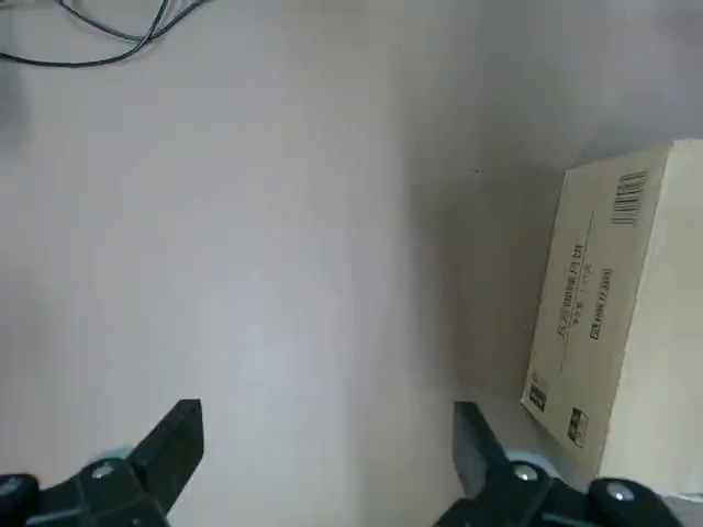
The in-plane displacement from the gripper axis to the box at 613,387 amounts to 25.9 centimeters to the right and 9.7 centimeters down.
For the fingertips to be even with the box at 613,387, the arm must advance 25.2 centimeters.
